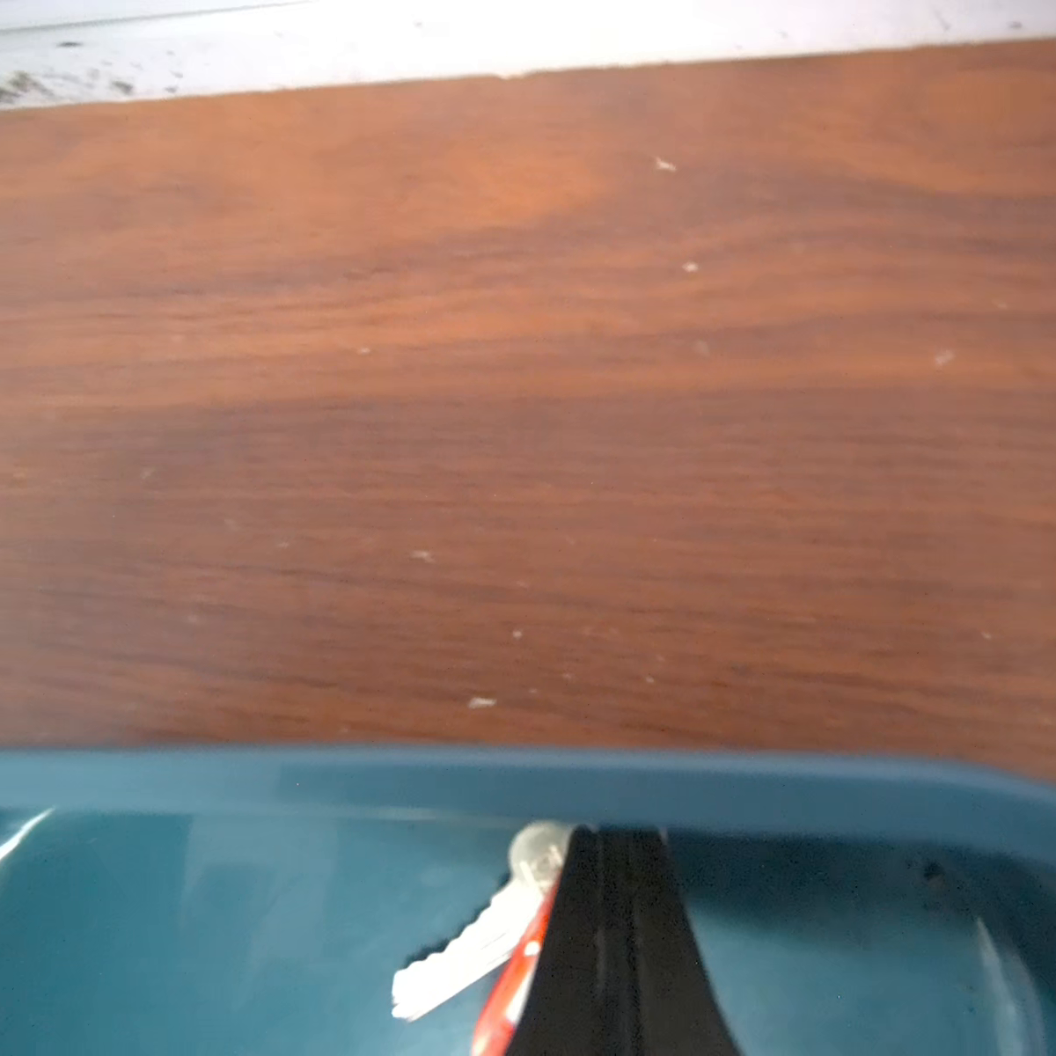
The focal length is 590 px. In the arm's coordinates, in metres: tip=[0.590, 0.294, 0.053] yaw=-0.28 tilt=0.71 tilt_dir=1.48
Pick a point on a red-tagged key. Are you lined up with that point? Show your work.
Red-tagged key: pixel (449, 969)
Going straight down, the gripper lands at: (606, 835)
Gap right in the picture ≈ -0.030 m
Gap up in the picture ≈ -0.023 m
Picture right, in the arm's axes = (cos(yaw), sin(yaw)) = (cos(-0.28), sin(-0.28)) = (0.961, -0.276)
Picture up, in the arm's axes = (-sin(yaw), cos(yaw)) = (0.276, 0.961)
Move = gap right × picture right + gap up × picture up = -0.030 × (0.961, -0.276) + (-0.023) × (0.276, 0.961) = (-0.035, -0.014) m
Goal = tip + move = (0.590, 0.294) + (-0.035, -0.014) = (0.555, 0.280) m
Distance to move = √((-0.035)² + (-0.014)²) = 0.038 m
Lined up (within 0.02 m)? 0.038 ≥ 0.02, so no
